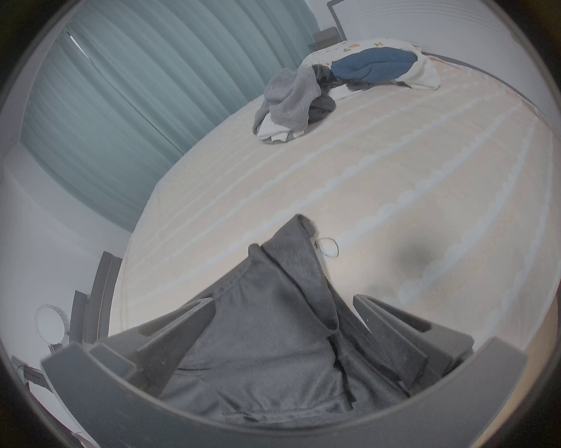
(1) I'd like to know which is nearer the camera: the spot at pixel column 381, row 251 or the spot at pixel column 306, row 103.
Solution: the spot at pixel column 381, row 251
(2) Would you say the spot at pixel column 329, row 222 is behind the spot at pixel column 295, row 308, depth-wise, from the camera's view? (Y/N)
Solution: Y
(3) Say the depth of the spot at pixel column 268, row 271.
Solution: 15.4 centimetres
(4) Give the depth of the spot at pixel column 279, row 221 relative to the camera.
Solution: 20.6 centimetres
